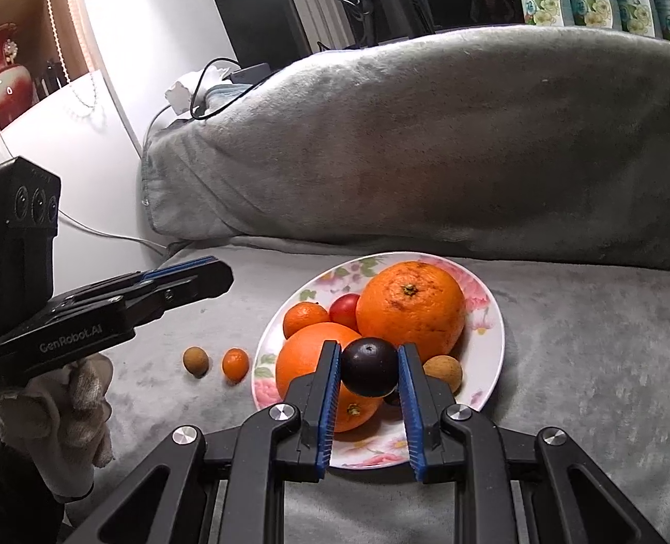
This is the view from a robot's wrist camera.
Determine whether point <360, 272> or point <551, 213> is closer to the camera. point <551, 213>
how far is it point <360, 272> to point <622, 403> 0.228 m
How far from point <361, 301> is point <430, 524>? 0.146 m
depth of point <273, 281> 0.354 m
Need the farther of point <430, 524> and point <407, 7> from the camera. point <407, 7>
